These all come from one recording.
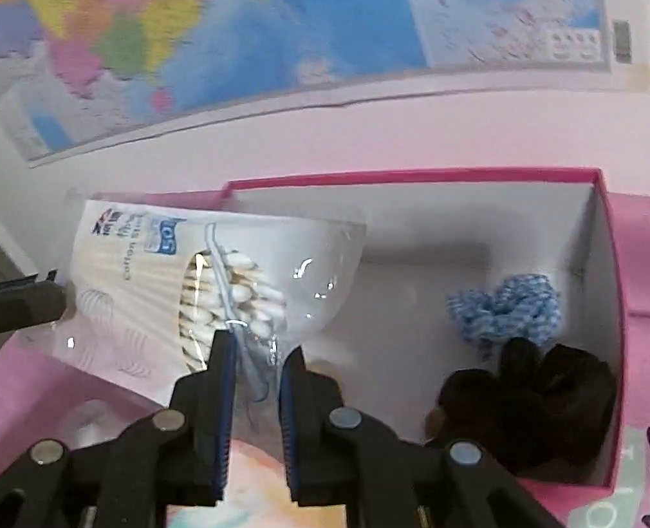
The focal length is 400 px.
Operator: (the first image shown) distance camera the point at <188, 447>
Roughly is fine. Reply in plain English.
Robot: Close to 73 millimeters.
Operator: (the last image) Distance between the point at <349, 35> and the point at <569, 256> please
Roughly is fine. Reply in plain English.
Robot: Looks like 224 millimeters.
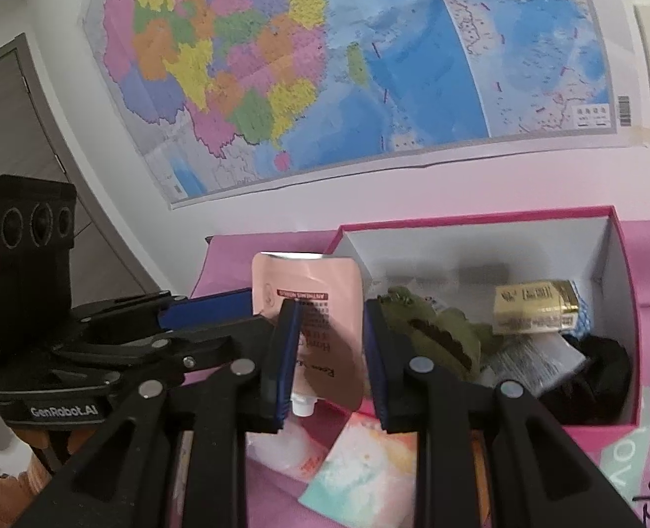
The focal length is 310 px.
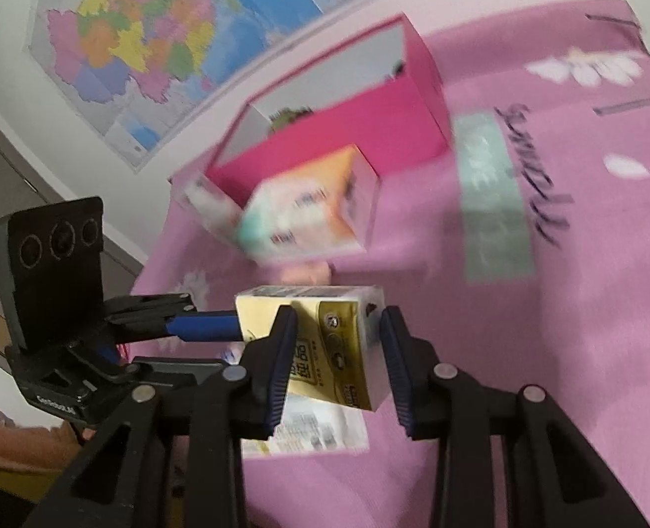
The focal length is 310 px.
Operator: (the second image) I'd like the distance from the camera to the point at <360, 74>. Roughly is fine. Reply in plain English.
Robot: Close to 262 millimeters.
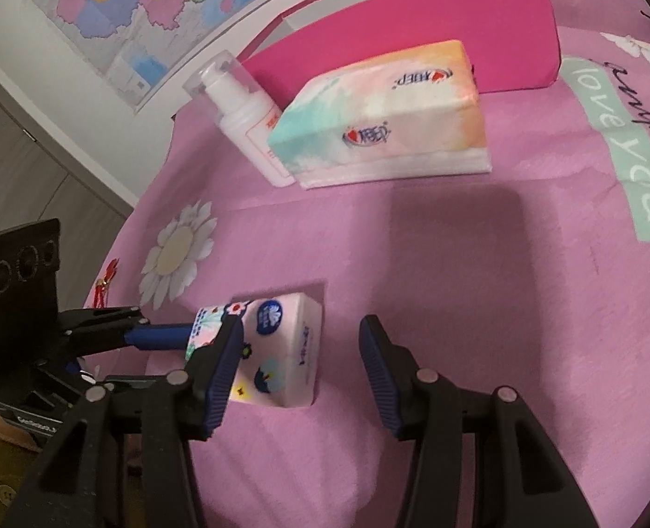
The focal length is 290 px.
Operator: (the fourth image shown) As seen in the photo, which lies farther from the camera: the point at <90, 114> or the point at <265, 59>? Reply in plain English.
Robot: The point at <90, 114> sits farther back.
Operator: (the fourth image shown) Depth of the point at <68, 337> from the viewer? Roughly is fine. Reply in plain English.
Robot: Its depth is about 132 millimeters.
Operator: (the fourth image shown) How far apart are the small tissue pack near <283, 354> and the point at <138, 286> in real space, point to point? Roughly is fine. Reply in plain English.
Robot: I get 262 millimeters.
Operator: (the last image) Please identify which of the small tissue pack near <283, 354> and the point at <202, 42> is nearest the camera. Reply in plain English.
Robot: Closer: the small tissue pack near <283, 354>
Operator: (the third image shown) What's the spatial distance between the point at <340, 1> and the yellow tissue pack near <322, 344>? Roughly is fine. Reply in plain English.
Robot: They're about 440 millimeters apart.
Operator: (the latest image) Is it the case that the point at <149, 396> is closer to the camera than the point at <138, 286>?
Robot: Yes.
